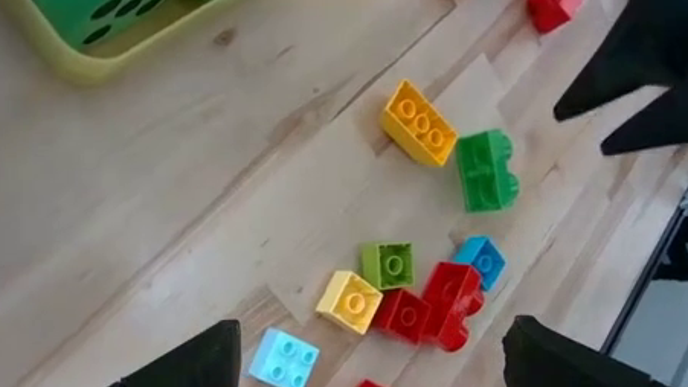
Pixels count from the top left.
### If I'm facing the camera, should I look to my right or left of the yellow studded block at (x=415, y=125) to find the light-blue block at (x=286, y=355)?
Right.

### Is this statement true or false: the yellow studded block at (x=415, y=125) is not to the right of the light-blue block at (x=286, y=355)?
False.

